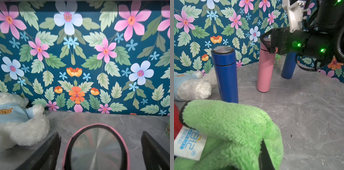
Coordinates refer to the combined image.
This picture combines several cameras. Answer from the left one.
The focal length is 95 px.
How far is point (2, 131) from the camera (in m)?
0.259
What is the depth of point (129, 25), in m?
0.277
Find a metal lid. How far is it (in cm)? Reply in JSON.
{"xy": [96, 148], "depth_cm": 9.1}
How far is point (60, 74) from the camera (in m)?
0.371
